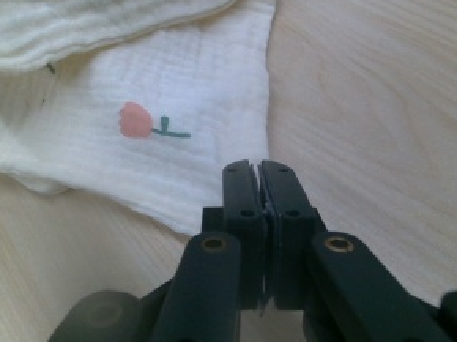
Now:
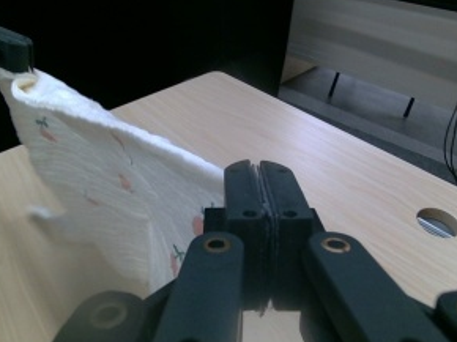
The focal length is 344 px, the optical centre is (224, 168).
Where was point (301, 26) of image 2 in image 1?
out of view
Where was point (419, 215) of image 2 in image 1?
out of view
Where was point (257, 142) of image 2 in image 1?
out of view
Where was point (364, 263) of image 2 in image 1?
on the gripper
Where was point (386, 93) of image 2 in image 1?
out of view
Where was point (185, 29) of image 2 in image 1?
out of view
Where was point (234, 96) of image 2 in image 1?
out of view
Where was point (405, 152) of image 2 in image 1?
out of view
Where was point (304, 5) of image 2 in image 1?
out of view
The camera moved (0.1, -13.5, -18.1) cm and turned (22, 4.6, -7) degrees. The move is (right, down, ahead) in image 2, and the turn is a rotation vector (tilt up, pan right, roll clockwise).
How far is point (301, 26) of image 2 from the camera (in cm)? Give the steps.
Match in image 1: out of view, so can't triangulate
Depth ~ 175.1 cm
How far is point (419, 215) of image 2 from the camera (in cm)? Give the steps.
Match in image 1: out of view, so can't triangulate
Depth ~ 44.8 cm
